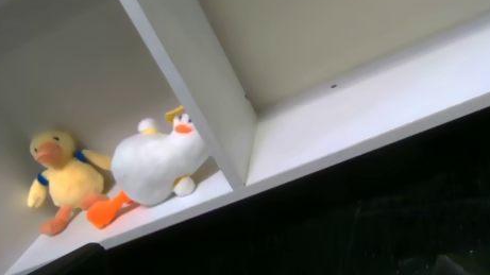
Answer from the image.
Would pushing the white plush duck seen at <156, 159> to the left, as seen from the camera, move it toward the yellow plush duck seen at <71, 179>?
Yes
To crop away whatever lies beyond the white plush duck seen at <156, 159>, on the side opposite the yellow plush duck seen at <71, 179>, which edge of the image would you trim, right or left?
Right
